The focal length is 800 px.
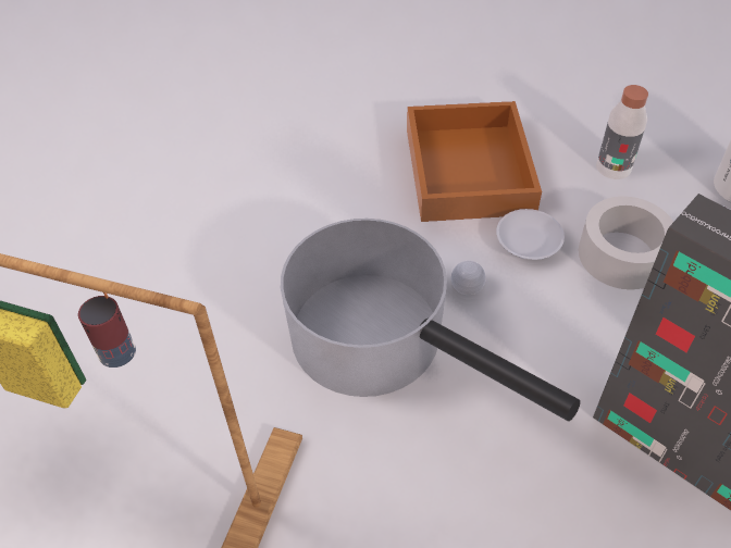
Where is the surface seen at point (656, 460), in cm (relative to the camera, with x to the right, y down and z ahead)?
(29.0, 18.6, 78.9)

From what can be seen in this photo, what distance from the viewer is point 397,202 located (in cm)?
102.4

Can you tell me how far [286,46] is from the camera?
4.073 feet

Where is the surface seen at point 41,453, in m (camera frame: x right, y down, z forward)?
(-0.319, 0.178, 0.812)

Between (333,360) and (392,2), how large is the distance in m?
0.743

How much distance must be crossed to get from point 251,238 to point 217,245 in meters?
0.042

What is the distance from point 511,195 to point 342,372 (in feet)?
1.069

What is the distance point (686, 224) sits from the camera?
0.600 m

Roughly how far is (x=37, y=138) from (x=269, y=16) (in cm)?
40.9

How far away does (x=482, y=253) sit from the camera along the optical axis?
0.967m

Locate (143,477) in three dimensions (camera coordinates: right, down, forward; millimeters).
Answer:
(-215, 198, 793)

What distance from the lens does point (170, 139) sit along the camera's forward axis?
3.634 ft

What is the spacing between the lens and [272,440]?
802 millimetres

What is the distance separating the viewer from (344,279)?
940mm

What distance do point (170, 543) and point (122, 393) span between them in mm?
177

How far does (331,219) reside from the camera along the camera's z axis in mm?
1008

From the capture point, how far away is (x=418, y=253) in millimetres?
879
